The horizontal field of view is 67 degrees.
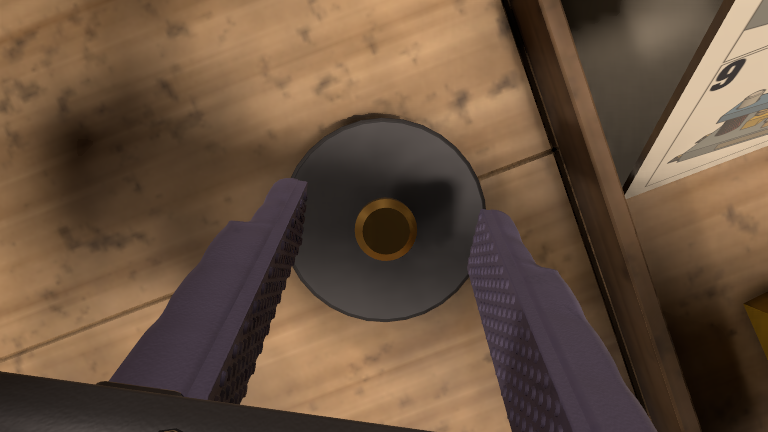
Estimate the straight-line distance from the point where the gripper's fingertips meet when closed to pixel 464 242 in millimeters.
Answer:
52

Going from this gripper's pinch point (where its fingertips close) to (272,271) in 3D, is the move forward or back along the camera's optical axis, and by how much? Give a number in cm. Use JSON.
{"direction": "back", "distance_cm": 6.7}

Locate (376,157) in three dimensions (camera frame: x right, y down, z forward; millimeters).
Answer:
(-3, -24, 243)

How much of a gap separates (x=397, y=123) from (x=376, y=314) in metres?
0.08

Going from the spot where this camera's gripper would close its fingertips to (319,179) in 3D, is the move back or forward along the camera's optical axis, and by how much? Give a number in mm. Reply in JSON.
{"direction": "forward", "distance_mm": 35}

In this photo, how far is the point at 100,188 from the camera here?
25.5 cm

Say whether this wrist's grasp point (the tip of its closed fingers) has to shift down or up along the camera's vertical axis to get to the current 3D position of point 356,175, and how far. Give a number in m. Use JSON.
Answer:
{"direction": "up", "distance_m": 0.020}

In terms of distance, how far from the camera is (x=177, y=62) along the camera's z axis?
249mm

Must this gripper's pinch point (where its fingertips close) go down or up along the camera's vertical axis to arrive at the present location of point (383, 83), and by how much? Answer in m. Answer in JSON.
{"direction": "up", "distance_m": 0.061}

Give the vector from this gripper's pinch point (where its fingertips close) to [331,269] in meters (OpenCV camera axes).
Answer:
(-0.024, 0.019, 0.040)

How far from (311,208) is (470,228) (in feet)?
0.22

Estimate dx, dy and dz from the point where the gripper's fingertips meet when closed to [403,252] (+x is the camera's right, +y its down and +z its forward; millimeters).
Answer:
(6, 11, 15)

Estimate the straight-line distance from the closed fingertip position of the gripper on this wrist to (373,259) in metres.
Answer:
0.04

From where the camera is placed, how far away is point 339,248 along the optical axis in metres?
0.25

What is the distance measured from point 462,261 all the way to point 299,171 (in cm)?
7.9

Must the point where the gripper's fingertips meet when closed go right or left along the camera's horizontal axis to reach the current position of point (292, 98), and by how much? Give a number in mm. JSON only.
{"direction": "left", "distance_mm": 42}

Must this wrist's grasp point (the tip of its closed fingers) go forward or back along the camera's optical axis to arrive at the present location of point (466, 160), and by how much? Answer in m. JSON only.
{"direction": "forward", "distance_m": 0.037}

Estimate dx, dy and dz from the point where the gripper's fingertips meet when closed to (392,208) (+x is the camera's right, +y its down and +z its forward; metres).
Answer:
(0.001, -0.006, 0.011)

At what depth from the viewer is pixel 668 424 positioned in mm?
251

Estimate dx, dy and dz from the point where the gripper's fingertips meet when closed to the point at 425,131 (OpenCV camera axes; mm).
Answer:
(15, -39, 34)
